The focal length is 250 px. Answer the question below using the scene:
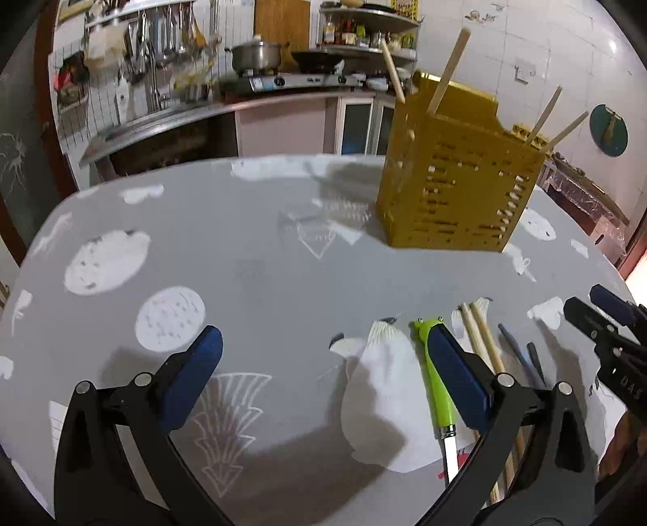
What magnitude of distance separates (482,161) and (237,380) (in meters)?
0.250

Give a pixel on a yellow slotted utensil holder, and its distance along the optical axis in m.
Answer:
[453, 182], 0.189 m

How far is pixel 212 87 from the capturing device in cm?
102.8

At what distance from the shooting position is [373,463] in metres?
0.103

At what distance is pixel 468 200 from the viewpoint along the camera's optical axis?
0.200 metres

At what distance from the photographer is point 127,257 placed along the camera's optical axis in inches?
7.70

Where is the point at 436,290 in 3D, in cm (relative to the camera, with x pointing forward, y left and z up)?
(19.9, -9.8, -2.8)

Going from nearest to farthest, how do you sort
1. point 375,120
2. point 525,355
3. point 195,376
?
1. point 195,376
2. point 525,355
3. point 375,120

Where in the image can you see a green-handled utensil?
(435, 376)

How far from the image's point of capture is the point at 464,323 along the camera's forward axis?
0.175 metres

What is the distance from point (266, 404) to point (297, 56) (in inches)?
61.36

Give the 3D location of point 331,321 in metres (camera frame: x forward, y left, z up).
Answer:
(0.174, -0.006, -0.045)

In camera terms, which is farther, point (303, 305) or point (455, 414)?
point (303, 305)

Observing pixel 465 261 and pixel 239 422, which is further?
pixel 465 261

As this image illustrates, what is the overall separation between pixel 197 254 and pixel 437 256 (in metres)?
0.230

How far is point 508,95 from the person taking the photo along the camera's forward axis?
3.477 feet

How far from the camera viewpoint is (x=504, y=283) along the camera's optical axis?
0.684 feet

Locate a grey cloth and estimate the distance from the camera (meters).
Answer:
[263,263], 0.207 meters

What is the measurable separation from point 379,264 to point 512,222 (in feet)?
0.549

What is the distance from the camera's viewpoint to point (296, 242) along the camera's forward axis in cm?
22.8
